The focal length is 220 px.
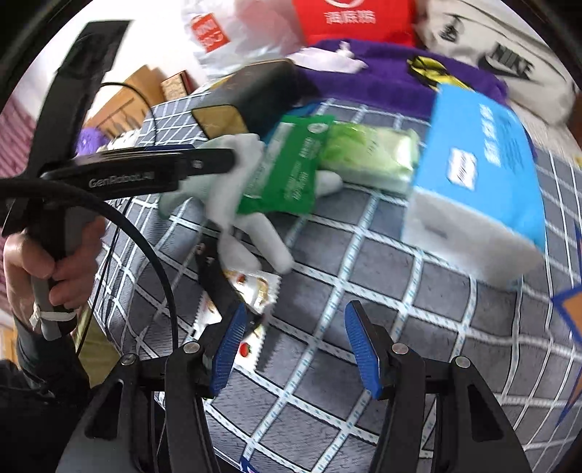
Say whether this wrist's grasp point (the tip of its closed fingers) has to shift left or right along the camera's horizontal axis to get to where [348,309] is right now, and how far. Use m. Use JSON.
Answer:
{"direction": "right", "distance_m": 0.027}

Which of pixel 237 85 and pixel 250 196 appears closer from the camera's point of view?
pixel 250 196

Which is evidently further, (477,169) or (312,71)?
(312,71)

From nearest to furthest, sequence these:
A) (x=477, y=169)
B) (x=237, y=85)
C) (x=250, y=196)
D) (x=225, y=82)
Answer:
(x=477, y=169)
(x=250, y=196)
(x=237, y=85)
(x=225, y=82)

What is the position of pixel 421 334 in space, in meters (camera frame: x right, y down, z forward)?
(0.074, 0.051, 0.110)

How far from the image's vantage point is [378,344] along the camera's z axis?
7.7cm

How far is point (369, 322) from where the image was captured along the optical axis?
0.300 ft

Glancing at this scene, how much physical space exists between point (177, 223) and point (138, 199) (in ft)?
0.368

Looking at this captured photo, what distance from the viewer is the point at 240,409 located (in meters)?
0.113

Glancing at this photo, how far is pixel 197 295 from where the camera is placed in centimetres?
16.0

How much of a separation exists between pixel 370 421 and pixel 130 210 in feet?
1.114

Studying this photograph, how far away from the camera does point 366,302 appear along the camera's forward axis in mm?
128

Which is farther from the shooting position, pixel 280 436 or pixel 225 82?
pixel 225 82

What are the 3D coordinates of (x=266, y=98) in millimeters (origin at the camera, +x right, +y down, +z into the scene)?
(-32, -160, 201)

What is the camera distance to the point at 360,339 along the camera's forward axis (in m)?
0.087

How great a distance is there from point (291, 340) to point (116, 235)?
0.890ft

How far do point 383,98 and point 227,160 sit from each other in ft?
0.615

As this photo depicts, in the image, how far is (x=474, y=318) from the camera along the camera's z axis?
10.1 cm

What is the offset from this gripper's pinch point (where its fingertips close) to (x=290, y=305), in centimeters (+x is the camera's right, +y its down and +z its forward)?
(-0.4, 0.0, 1.1)

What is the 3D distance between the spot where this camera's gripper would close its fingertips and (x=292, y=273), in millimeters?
27

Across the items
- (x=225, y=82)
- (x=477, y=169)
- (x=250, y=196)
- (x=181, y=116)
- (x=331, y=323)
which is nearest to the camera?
(x=477, y=169)

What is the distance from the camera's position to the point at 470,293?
108mm

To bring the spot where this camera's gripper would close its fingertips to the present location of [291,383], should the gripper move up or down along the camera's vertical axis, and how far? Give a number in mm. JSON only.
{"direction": "down", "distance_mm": 46}

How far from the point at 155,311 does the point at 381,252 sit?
0.612ft

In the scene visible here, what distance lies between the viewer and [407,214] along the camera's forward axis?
0.113 metres

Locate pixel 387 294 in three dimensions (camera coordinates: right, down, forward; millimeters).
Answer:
(55, 28, 125)
